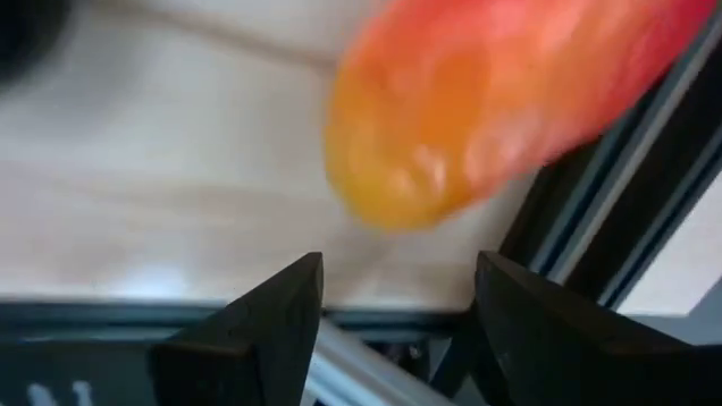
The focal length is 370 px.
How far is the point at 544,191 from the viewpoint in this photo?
6.73 inches

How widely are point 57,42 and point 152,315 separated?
10.5 centimetres

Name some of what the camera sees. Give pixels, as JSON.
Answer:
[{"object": "orange pepper", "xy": [497, 101]}]

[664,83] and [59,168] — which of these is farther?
[664,83]

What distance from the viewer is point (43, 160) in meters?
0.11

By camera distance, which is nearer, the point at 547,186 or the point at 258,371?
the point at 258,371

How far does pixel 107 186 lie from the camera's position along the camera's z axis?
0.403 feet

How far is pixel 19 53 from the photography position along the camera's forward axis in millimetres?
99

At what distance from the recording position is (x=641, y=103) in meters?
0.15

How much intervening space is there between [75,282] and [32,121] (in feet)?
0.20

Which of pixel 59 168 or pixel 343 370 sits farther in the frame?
pixel 343 370

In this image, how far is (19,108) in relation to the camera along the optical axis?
10.5 cm

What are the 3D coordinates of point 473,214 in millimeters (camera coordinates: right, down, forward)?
(54, 6, 176)

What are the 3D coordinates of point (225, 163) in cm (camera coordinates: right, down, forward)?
(-4.8, -1.4, 13.0)

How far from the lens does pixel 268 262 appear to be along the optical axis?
15.7cm

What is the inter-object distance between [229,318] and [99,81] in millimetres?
87

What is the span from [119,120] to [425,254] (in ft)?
0.44

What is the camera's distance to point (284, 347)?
2.91 inches
